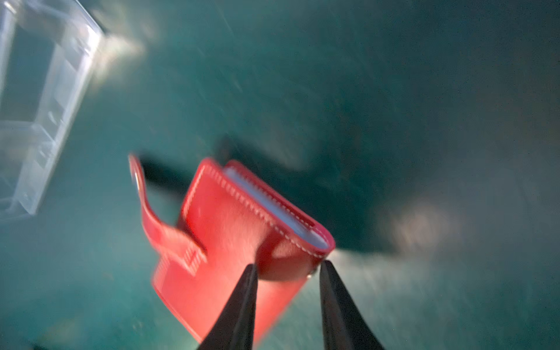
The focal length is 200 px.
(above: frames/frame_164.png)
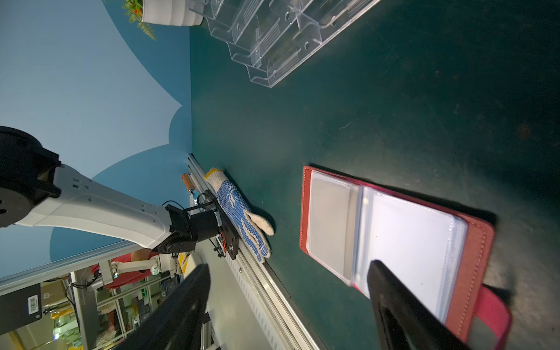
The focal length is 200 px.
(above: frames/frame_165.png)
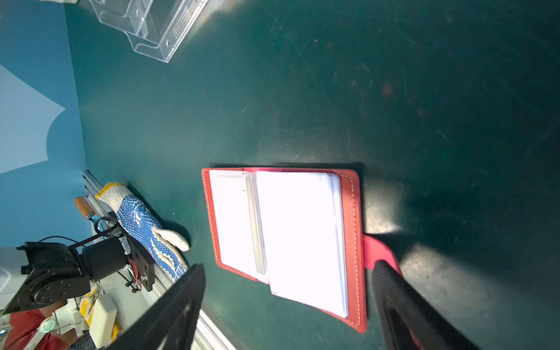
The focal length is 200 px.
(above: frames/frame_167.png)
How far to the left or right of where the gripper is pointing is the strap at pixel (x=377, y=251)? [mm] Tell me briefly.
Roughly 55 millimeters to the right.
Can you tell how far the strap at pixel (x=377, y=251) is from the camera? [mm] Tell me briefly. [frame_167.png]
Close to 120 millimeters.
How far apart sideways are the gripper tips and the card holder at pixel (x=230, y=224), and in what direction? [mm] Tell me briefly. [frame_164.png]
Around 29 millimeters to the left.
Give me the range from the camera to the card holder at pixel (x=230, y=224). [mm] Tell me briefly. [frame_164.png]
94 millimeters, roughly.
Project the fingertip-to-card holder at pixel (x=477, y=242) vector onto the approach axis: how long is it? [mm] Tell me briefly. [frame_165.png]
Looks like 27 millimeters.
